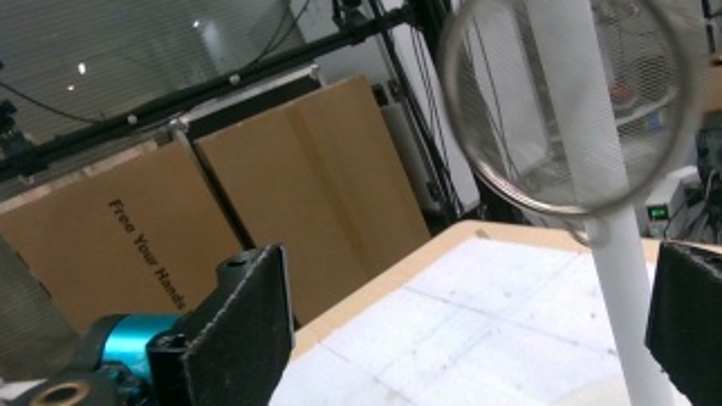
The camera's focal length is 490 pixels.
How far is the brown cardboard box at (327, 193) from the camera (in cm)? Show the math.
True size ≈ 70.1 cm
Endpoints: (249, 233), (397, 158)
Apparent size = sqrt((397 - 249)^2 + (233 - 158)^2) = 166 px
Distance from the camera = focal length * true size / apparent size = 490 * 70.1 / 166 = 206.9 cm
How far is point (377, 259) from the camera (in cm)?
218.6
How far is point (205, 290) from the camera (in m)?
1.883
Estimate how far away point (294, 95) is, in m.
2.146
